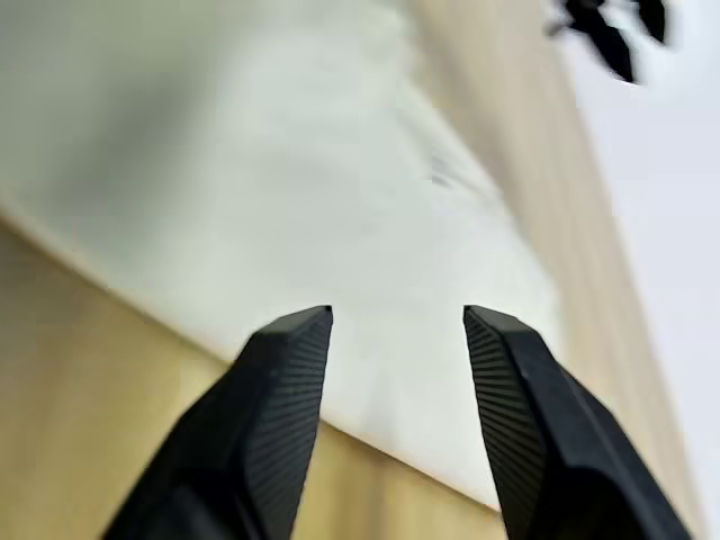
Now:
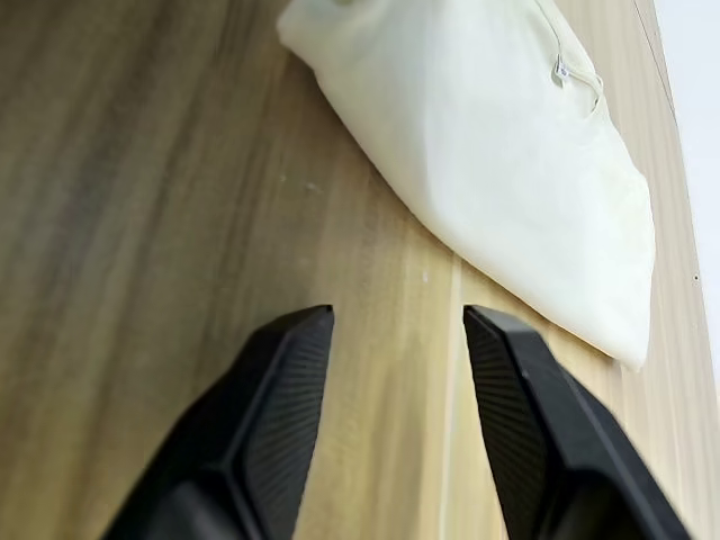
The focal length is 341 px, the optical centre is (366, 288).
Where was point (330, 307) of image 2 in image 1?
on the gripper
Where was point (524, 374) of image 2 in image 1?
on the gripper
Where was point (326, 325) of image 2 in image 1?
on the gripper
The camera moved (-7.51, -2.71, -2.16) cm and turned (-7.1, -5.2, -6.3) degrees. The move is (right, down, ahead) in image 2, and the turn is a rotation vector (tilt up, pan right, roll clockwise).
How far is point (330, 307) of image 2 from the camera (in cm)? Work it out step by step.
In image 1: it moves with the camera, so can't triangulate
Estimated depth ≈ 10.4 cm
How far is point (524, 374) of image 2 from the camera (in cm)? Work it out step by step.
In image 1: it moves with the camera, so can't triangulate
Estimated depth ≈ 6.4 cm
